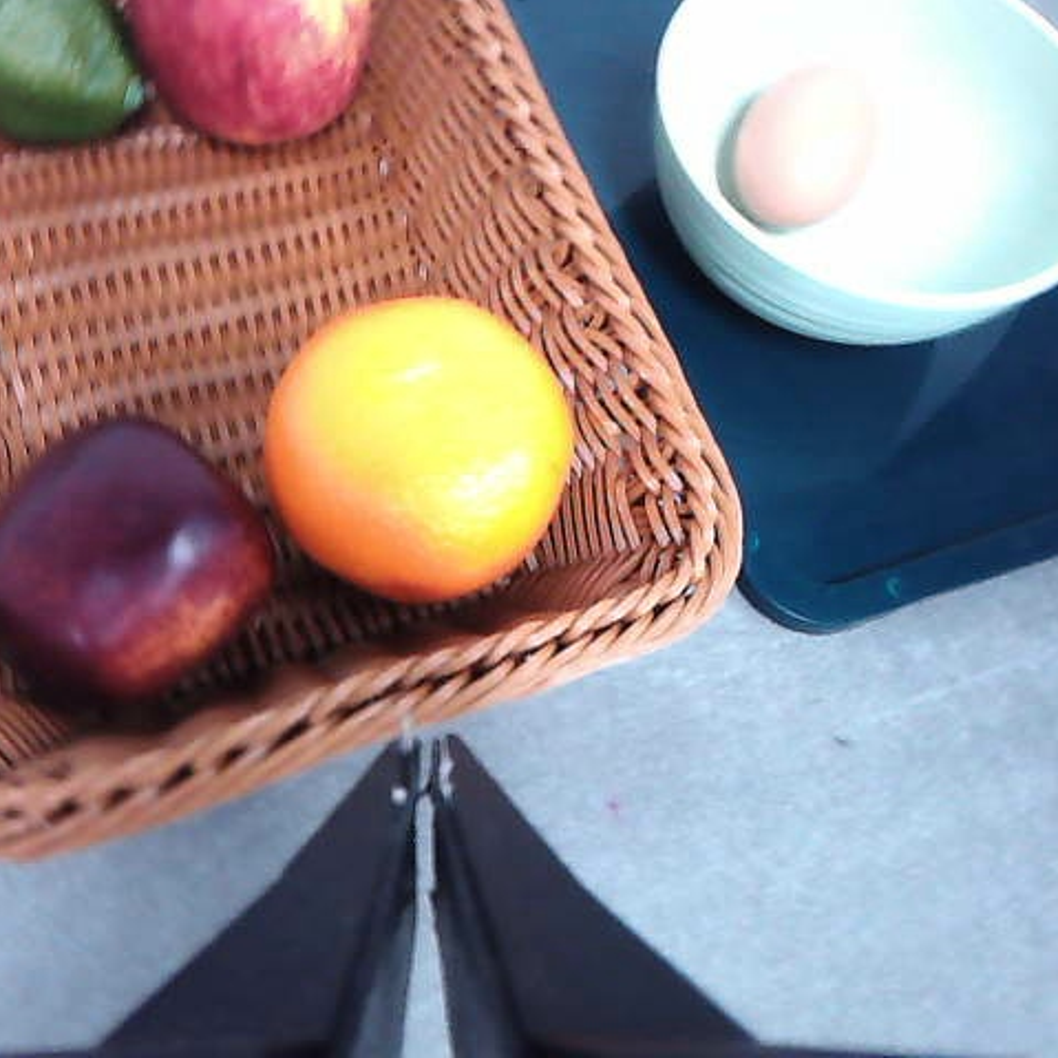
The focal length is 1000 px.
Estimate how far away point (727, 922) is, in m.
0.262
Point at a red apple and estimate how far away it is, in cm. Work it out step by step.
Location: (257, 69)
Opposite edges: (149, 70), (361, 70)
Size in pixels = 361 − 149 = 212 px
True size ≈ 6.2 cm
Depth = focal length × true size ÷ size in pixels = 1000 × 6.2 ÷ 212 = 29.2 cm
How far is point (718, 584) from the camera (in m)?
0.227
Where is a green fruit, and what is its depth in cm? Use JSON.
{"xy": [40, 69], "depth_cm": 28.5}
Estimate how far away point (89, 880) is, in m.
0.252
